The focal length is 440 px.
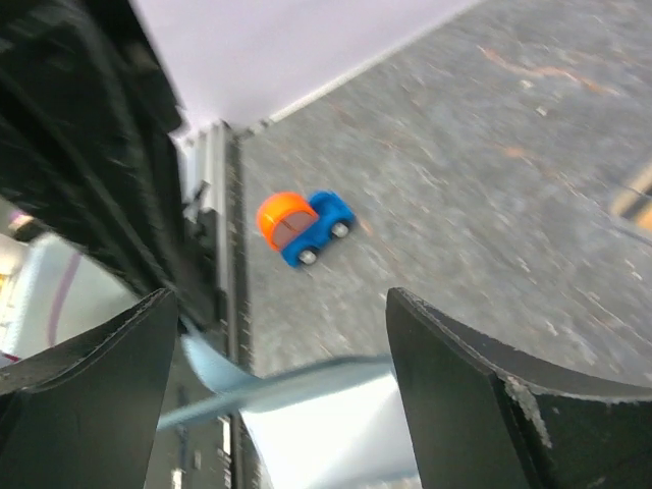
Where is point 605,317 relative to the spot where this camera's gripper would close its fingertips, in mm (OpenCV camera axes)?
(229, 38, 208)

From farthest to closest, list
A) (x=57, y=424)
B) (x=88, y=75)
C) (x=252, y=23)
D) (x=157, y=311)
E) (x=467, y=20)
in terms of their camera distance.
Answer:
(x=252, y=23)
(x=467, y=20)
(x=157, y=311)
(x=88, y=75)
(x=57, y=424)

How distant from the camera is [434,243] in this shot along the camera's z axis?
45.8 centimetres

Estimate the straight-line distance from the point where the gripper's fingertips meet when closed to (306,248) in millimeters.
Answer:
360

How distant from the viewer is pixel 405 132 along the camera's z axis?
556mm

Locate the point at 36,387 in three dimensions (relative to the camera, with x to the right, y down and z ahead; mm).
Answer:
(-45, 22, 64)

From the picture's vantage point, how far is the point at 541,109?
48.3 cm

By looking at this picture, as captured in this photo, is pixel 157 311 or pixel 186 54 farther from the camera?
pixel 186 54

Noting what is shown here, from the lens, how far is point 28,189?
115mm

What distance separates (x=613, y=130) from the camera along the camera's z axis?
433 millimetres

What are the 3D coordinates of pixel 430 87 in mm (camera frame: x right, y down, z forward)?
(132, -202, 578)

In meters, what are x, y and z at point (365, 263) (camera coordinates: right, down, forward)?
(0.041, 0.021, 0.484)

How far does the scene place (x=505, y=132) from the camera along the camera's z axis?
19.22 inches

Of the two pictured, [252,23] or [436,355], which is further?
[252,23]

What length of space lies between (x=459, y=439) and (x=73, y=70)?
118 millimetres

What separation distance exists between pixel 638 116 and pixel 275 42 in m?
0.484

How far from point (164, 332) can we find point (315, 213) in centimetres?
37.4

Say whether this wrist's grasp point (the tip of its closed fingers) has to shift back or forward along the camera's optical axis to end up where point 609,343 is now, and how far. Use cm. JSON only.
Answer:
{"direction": "forward", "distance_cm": 19.8}

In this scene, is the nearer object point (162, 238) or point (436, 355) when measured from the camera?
point (436, 355)

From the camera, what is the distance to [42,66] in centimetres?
9.4

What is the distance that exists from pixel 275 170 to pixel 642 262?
0.440 meters

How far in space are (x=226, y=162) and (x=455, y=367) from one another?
66.7 centimetres

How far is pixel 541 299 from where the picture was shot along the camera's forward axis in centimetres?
38.5

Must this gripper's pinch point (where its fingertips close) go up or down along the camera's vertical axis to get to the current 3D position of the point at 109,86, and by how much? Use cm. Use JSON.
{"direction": "up", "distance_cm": 5.8}

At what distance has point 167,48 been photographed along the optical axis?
65.9 cm

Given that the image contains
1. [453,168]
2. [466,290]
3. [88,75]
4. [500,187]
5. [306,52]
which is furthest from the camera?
[306,52]

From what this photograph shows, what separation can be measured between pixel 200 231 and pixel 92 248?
0.508 m
